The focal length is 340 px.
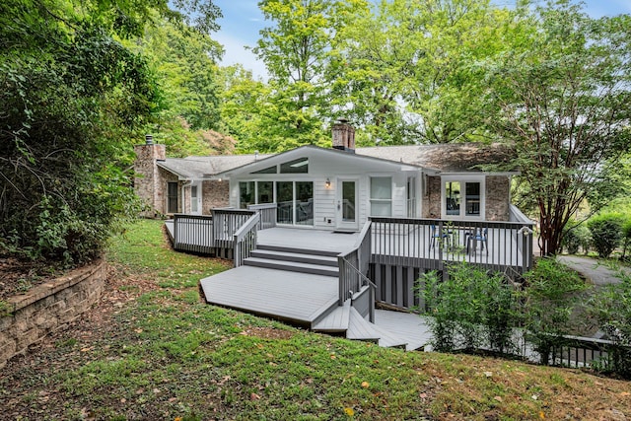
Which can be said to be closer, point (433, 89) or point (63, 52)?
point (63, 52)

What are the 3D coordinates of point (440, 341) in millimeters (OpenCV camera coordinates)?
(1910, 2008, 5250)

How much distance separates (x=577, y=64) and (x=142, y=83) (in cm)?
1208

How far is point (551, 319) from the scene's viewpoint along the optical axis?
471cm

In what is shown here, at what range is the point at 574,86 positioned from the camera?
10727mm

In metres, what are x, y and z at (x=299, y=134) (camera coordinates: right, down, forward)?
(-1.01, -4.70, 21.20)

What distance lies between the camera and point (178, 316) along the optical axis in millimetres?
5438

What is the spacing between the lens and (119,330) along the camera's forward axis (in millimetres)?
4785

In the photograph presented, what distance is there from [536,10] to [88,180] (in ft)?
47.9

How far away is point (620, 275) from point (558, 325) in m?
1.10

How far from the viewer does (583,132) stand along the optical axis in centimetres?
1138

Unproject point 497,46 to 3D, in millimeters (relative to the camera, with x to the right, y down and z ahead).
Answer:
(8432, -7586, 15891)

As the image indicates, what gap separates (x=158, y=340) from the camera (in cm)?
450

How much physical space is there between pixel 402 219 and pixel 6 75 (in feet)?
25.8

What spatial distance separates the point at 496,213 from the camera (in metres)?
13.0

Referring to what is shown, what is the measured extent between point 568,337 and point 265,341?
4136 millimetres

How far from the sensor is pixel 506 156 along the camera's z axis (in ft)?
42.3

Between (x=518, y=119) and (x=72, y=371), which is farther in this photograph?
(x=518, y=119)

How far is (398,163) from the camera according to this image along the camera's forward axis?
10.7 m

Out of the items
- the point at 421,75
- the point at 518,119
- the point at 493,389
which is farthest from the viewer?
the point at 421,75

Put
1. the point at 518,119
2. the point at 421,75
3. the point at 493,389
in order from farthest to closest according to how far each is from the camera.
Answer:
the point at 421,75
the point at 518,119
the point at 493,389

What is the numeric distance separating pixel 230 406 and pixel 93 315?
330 centimetres

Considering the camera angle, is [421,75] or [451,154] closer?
[451,154]
